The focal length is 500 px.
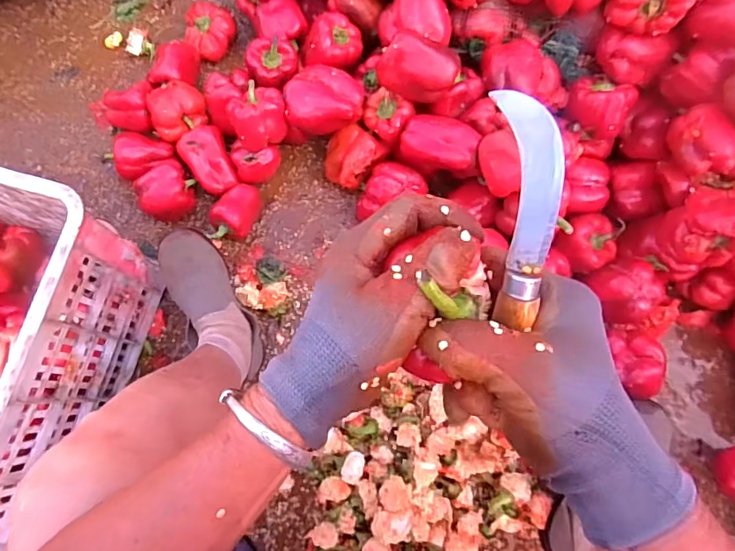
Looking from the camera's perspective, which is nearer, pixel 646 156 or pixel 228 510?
pixel 228 510

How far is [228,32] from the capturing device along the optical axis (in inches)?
32.51

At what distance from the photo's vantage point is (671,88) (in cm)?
72.1

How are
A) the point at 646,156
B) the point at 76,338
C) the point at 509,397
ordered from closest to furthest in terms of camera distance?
1. the point at 509,397
2. the point at 76,338
3. the point at 646,156

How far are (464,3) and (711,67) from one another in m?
0.330

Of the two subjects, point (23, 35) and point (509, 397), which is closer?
point (509, 397)

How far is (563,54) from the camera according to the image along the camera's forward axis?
0.729 meters

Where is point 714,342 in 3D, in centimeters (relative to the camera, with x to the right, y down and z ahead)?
(51.3, 9.8, 80.7)

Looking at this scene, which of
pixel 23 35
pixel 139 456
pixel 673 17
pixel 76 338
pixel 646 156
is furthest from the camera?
pixel 23 35

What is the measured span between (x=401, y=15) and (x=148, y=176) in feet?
1.462

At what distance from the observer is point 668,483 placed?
242mm

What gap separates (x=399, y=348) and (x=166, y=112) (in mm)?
660

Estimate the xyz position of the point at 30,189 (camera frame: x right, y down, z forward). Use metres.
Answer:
(-0.354, -0.090, 0.486)

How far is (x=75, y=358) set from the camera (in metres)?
0.560

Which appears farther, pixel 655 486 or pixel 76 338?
pixel 76 338

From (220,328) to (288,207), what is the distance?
261 millimetres

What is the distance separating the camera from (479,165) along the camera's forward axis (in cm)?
68.4

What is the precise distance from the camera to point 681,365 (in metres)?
0.798

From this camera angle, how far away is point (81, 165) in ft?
2.647

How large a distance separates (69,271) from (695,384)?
868 millimetres

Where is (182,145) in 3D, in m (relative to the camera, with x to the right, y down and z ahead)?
(-0.290, -0.202, 0.742)

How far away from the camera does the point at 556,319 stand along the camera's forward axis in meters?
0.258

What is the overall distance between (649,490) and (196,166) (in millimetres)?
698
